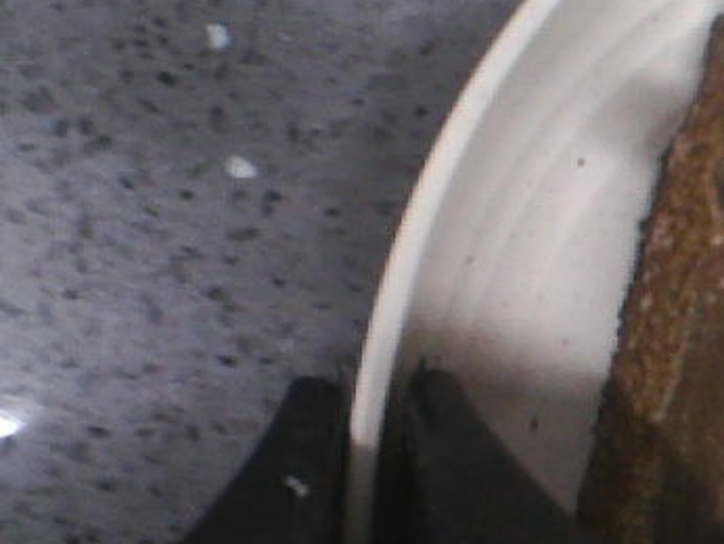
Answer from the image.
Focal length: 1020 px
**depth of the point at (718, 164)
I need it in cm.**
The depth is 11.9 cm.

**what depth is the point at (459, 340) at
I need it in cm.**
Around 12.8 cm.

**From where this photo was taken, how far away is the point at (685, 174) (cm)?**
It's 12.9 cm away.

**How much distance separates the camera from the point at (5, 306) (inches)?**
Its depth is about 5.2 in.

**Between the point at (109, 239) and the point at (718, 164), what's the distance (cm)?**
It comes to 7.6 cm.

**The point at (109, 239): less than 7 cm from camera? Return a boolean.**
false

